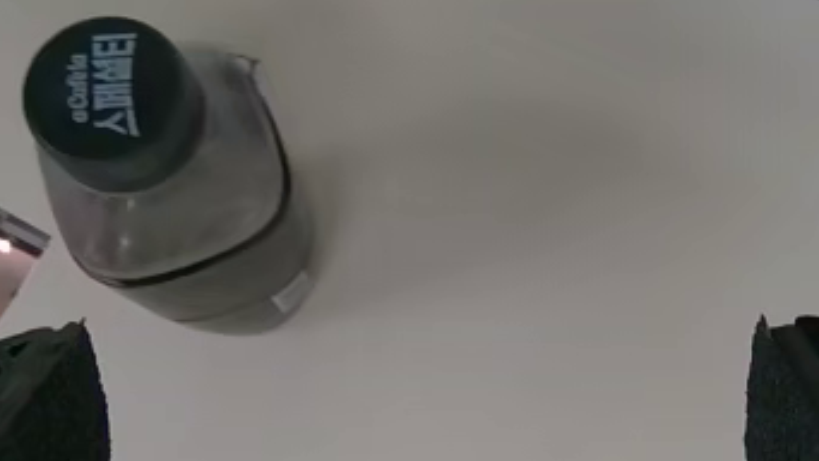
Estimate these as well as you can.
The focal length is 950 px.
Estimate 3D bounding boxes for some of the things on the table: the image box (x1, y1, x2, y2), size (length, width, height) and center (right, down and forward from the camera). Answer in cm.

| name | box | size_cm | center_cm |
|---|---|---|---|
| clear bottle with black cap | [24, 17, 312, 331] | [6.0, 5.4, 16.2] | [-6.2, -0.2, 30.1] |

